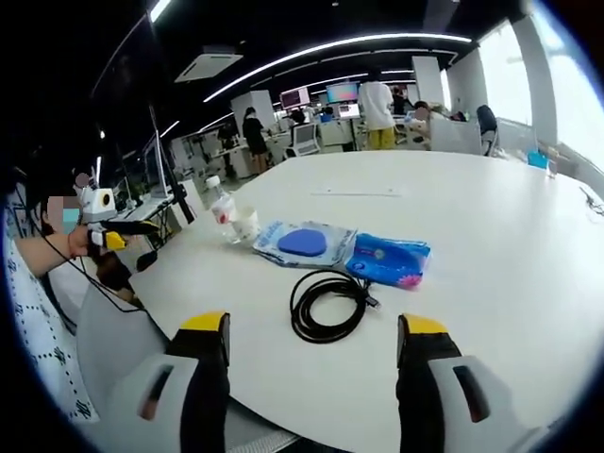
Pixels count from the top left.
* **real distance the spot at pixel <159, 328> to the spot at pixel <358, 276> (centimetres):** 41.0
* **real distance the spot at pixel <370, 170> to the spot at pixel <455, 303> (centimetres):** 64.1
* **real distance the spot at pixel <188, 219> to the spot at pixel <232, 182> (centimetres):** 394.1
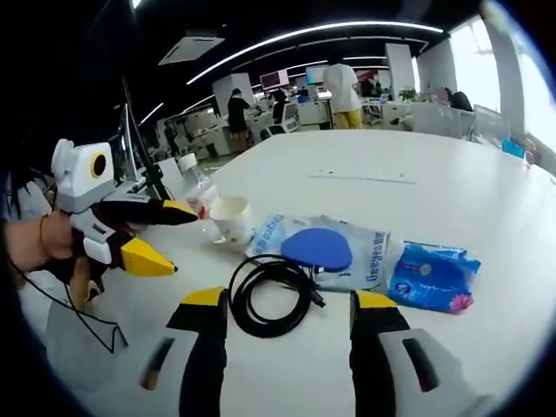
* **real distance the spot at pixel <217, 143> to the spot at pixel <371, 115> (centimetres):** 389.4
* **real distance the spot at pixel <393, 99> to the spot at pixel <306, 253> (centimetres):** 565.1
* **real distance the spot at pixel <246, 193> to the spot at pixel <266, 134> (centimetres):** 284.9
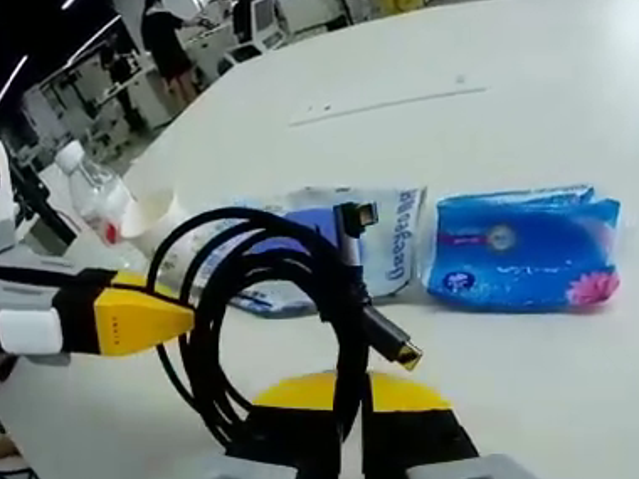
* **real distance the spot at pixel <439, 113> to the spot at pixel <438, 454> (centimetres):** 40.3
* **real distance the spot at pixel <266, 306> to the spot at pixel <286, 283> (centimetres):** 2.7
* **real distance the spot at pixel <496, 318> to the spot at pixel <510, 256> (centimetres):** 4.5
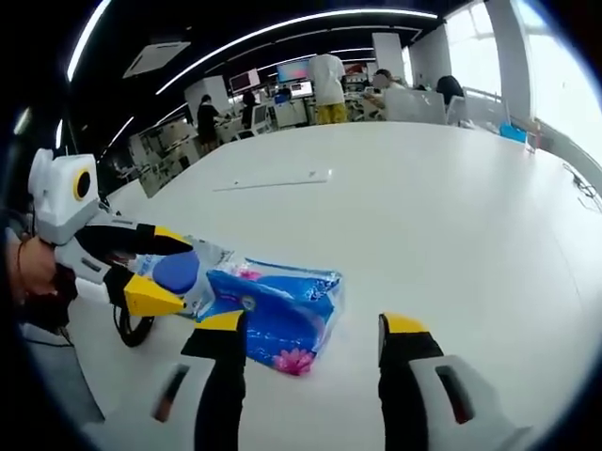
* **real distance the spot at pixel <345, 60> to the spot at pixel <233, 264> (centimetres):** 613.8
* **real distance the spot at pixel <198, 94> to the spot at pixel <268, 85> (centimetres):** 198.7
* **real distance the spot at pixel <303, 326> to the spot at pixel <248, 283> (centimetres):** 6.6
